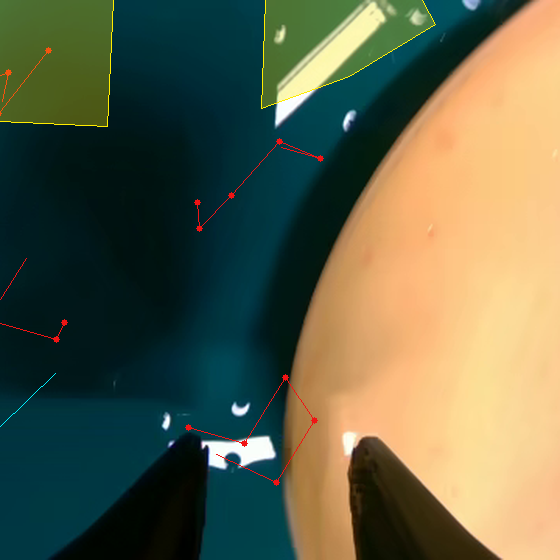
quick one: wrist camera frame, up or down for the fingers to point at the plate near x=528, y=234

up

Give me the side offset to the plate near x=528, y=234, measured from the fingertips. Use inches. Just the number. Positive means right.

2.2

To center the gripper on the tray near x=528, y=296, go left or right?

right

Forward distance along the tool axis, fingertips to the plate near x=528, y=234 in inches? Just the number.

1.4

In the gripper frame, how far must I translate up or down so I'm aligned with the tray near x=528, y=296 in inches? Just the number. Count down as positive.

-0.7

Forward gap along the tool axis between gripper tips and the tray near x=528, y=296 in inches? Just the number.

1.3

